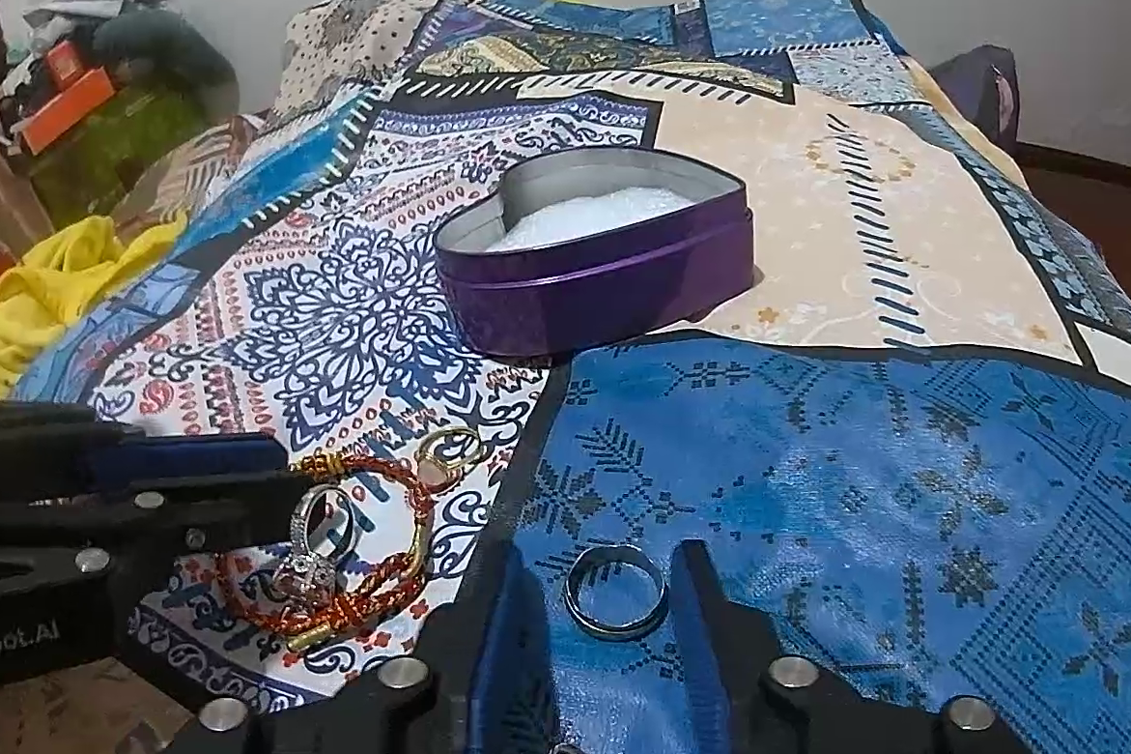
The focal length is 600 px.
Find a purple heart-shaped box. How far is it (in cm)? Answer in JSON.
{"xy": [641, 277], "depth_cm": 16.8}
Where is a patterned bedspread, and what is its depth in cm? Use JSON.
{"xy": [1054, 535], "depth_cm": 9.8}
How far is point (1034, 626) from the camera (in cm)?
9.0
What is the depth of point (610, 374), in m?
0.170
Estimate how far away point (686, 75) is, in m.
0.308
